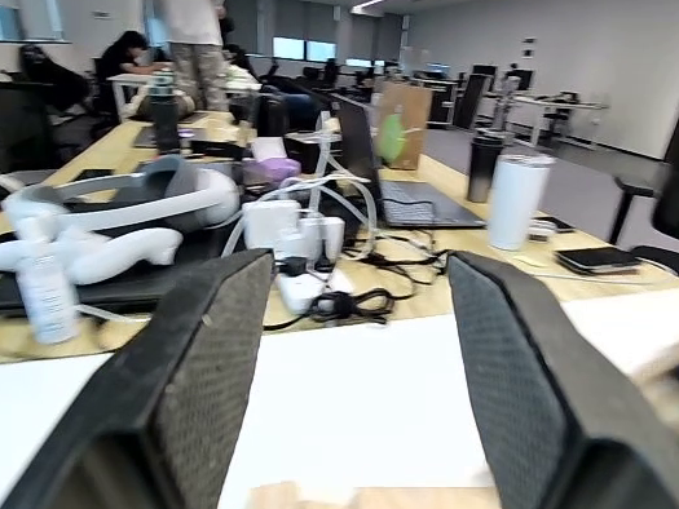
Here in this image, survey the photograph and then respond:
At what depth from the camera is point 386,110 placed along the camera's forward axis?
1.365m

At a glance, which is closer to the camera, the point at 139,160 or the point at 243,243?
the point at 243,243

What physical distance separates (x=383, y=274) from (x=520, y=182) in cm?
31.3

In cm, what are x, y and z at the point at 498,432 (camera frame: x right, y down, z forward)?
(2.9, 3.2, 7.0)

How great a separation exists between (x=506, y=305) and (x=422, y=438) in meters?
0.320

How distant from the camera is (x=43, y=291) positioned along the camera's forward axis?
1.332 feet

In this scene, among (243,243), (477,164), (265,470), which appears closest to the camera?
(265,470)

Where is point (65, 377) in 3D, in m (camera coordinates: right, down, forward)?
(-0.255, 0.116, 0.384)

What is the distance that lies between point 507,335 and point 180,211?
1.892ft

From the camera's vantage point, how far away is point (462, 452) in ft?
1.095

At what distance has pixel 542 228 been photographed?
2.621 feet

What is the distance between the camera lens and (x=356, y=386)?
0.396m

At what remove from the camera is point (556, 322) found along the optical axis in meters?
0.063

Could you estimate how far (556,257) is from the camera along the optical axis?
723 millimetres

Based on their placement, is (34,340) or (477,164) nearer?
(34,340)

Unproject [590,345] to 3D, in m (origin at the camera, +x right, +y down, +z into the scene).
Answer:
(0.039, 0.014, 0.059)

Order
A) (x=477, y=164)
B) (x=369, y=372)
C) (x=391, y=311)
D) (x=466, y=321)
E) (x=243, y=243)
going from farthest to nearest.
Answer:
(x=477, y=164) > (x=243, y=243) > (x=391, y=311) > (x=369, y=372) > (x=466, y=321)

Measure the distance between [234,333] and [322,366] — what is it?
35.7cm

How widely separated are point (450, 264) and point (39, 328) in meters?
0.472

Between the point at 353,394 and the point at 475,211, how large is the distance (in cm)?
70.5

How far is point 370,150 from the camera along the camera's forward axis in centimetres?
73.7

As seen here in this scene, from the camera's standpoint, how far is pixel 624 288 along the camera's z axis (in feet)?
2.083
